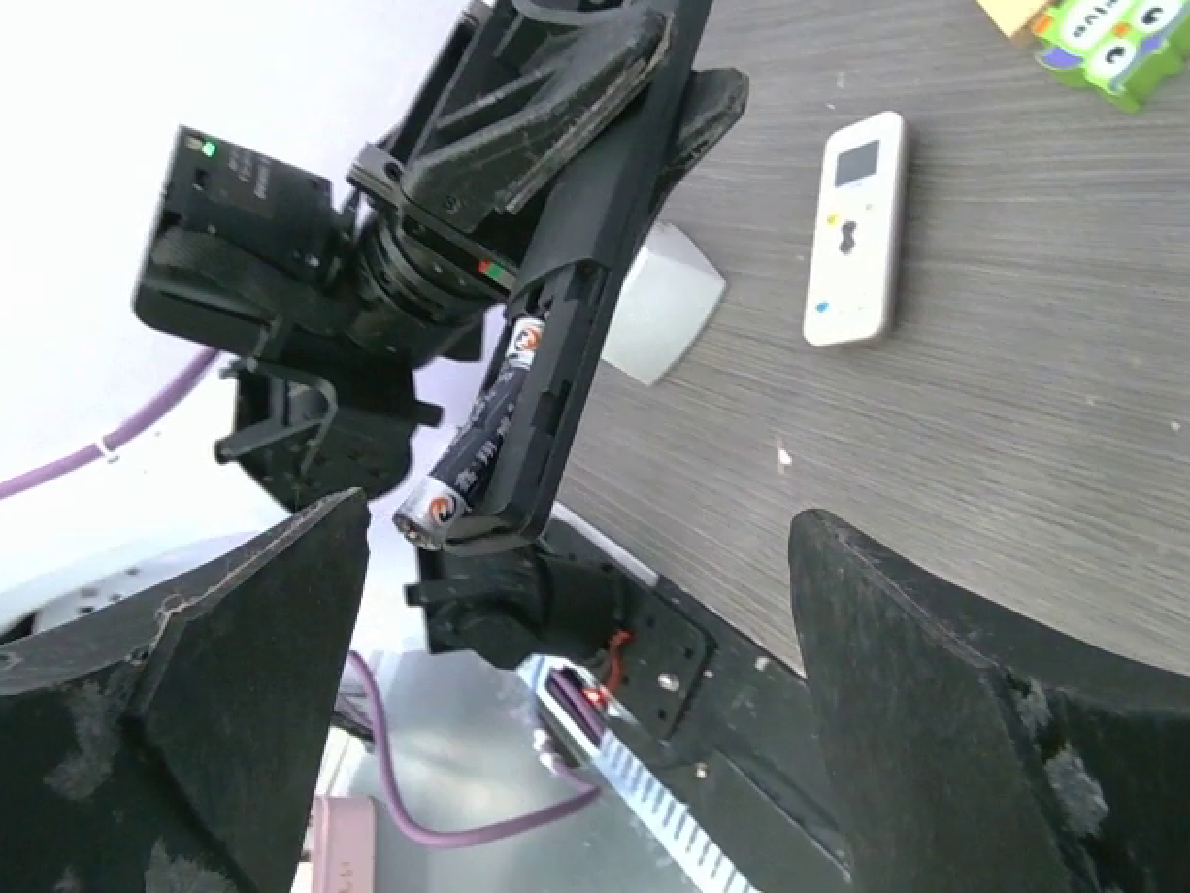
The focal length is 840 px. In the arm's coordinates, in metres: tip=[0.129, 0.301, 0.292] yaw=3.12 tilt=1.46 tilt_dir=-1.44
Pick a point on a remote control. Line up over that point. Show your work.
Remote control: at (845, 305)
Spot straight below the gripper: (573, 524)
Offset right in the image ≈ -0.097 m (as if seen from straight overhead; perspective puts the point's pixel right of the landing spot)
Offset up in the image ≈ 0.216 m
Image right, in the arm's axes = (cos(yaw), sin(yaw)) = (cos(3.12), sin(3.12)) = (-1.000, 0.022)
Image up, in the arm's axes = (-sin(yaw), cos(yaw)) = (-0.022, -1.000)
Move = offset right · image right + offset up · image up = -0.097 · (-1.000, 0.022) + 0.216 · (-0.022, -1.000) = (0.092, -0.218) m
New position = tip + move = (0.129, 0.301) + (0.092, -0.218) = (0.221, 0.083) m
Distance to move = √(0.092² + (-0.218)²) = 0.237 m
Lined up already (within 0.02 m)? 0.237 ≥ 0.02, so no
